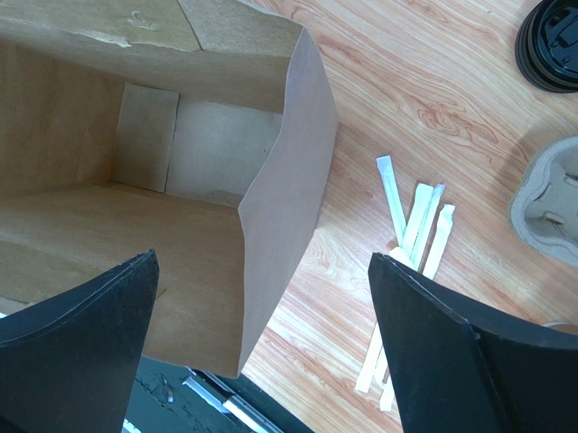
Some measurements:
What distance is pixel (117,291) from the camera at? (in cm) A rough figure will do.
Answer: Close to 11 cm.
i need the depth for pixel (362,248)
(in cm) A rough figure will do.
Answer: Roughly 43 cm.
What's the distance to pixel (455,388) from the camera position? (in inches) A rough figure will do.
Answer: About 3 in.
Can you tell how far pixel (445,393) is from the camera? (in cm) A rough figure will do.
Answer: Depth: 9 cm.
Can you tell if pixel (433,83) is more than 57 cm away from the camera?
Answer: no
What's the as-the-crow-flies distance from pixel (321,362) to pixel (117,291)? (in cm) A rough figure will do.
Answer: 39 cm
